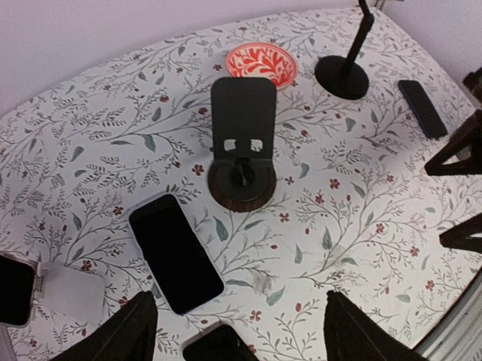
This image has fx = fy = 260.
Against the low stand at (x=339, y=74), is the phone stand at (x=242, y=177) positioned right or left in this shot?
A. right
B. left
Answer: B
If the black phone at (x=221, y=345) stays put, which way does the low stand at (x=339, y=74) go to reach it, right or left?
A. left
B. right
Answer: A
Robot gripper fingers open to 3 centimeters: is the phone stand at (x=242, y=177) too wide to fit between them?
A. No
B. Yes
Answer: B
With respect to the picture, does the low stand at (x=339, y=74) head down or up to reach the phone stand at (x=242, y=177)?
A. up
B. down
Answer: B
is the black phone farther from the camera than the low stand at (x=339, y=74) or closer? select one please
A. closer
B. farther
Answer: A
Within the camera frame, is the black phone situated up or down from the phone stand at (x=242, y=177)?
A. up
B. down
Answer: B
